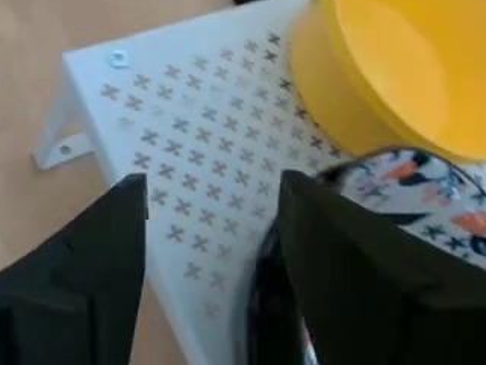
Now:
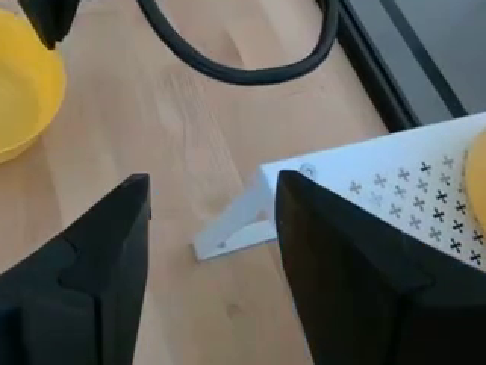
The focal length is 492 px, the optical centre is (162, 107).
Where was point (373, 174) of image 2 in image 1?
[192, 56]
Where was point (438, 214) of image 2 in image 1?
[261, 93]
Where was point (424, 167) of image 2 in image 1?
[249, 45]
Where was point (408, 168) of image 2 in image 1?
[231, 47]
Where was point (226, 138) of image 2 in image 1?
[69, 38]
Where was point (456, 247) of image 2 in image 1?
[278, 125]
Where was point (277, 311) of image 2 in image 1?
hidden
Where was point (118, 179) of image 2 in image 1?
out of view
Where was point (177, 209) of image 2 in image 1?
[15, 119]
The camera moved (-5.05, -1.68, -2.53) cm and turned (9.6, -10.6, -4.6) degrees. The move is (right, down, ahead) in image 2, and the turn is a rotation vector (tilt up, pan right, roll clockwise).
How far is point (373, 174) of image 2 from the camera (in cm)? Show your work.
Same point in image 1: (192, 56)
Lens distortion: small
With the camera's turn undone = (192, 56) rotated by (-9.6, 10.6, 4.6) degrees = (286, 145)
Shift in x = 286 - 373 = -87 px
Pixels from centre = 286 - 162 = 124 px
Depth = (focal length × move right - pixels from centre × move ahead) / shift = (492 × (-5.05) - 124 × (-2.53)) / (-87) = (-2484.6 - (-313.72)) / (-87) = -2170.88 / (-87) = 25.0 cm
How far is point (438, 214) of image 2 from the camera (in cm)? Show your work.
Same point in image 1: (261, 93)
Lens distortion: small
With the camera's turn undone = (261, 93) rotated by (-9.6, 10.6, 4.6) degrees = (360, 190)
Shift in x = 360 - 438 = -78 px
Pixels from centre = 360 - 162 = 198 px
Depth = (focal length × move right - pixels from centre × move ahead) / shift = (492 × (-5.05) - 198 × (-2.53)) / (-78) = (-2484.6 - (-500.94)) / (-78) = -1983.66 / (-78) = 25.4 cm
